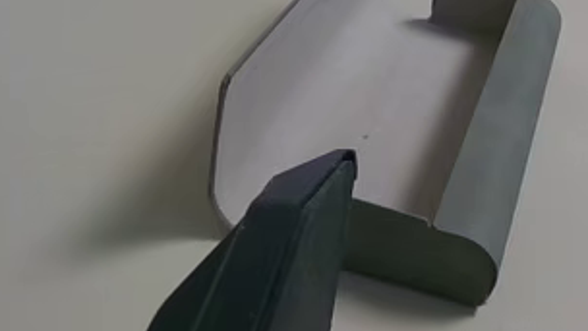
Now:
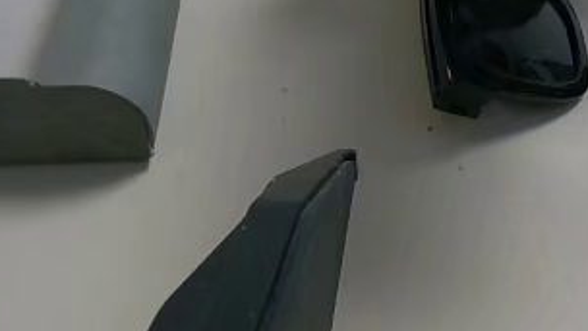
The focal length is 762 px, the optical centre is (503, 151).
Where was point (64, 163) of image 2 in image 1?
[415, 290]
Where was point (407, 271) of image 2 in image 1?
out of view
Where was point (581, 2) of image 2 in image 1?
out of view
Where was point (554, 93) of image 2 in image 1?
out of view
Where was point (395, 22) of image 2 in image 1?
out of view
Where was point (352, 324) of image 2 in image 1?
out of view
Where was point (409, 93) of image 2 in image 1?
out of view
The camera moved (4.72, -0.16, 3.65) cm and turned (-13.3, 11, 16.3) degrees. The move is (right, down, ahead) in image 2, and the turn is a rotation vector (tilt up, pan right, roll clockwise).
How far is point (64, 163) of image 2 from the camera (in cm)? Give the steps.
Match in image 1: (415, 290)
Lens distortion: small
Corrected for the turn = (415, 290) rotated by (13.3, -11, -16.3) degrees = (285, 156)
Disparity in x = 285 − 64 = 221 px
Pixels from centre = 285 − 503 = -218 px
Depth = (focal length × move right − pixels from centre × move ahead) / disparity = (762 × 4.72 − (-218) × 3.65) / 221 = (3596.64 − (-795.7)) / 221 = 4392.34 / 221 = 19.9 cm
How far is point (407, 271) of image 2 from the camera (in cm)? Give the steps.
Match in image 1: out of view, so can't triangulate
Estimated depth ≈ 18.9 cm
